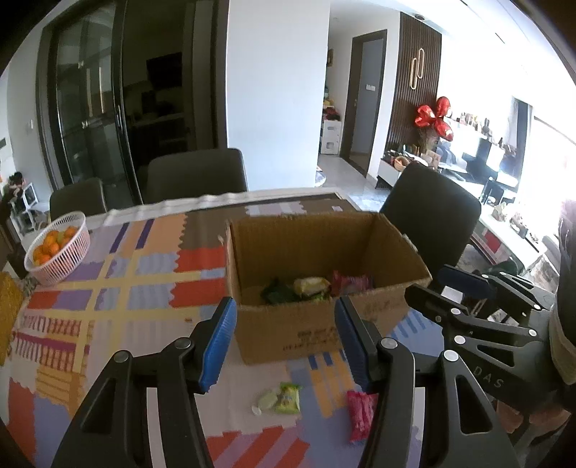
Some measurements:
| the pink packet at column 360, row 414 distance from lens | 210mm |
| camera-to-green packet at column 287, row 397 distance | 234mm |
| the cardboard box at column 324, row 324 or the table at column 151, row 274 nearer camera | the cardboard box |
| excess range of the spot at pixel column 110, row 174 relative to the spot at pixel column 269, row 275 | 876mm |
